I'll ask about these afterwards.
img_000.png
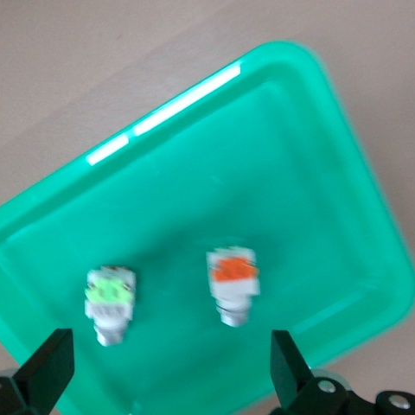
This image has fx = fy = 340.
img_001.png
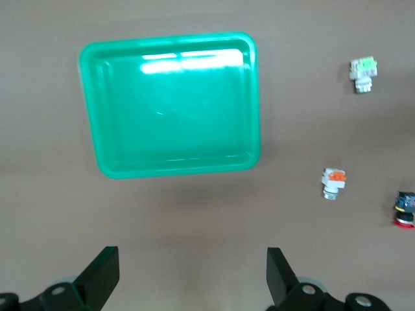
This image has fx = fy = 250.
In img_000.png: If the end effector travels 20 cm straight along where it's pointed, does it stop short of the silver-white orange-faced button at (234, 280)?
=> No
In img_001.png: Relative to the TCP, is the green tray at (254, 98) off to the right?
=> Yes
